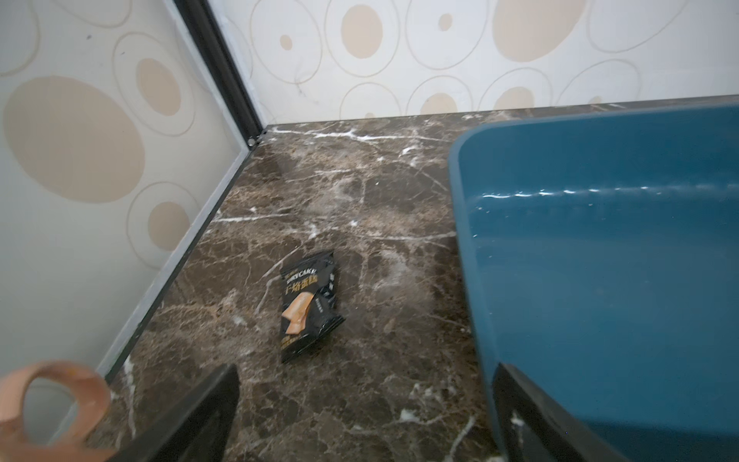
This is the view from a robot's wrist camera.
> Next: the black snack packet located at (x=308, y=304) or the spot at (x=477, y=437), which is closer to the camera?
the spot at (x=477, y=437)
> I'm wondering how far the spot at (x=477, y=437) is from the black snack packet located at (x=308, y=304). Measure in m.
0.13 metres
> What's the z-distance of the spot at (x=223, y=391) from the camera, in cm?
8 centimetres
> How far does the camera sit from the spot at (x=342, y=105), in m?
0.43 metres
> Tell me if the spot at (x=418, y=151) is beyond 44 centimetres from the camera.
no
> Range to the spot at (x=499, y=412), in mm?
92 millimetres
